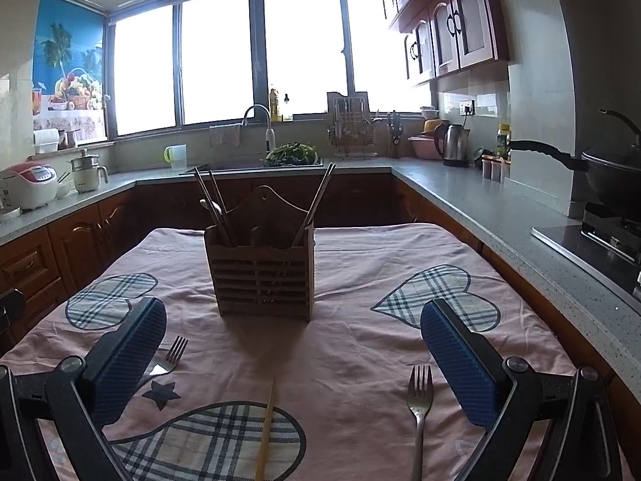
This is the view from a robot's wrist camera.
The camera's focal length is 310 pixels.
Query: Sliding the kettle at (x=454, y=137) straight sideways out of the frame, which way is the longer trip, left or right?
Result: Left
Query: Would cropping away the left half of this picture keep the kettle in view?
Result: Yes
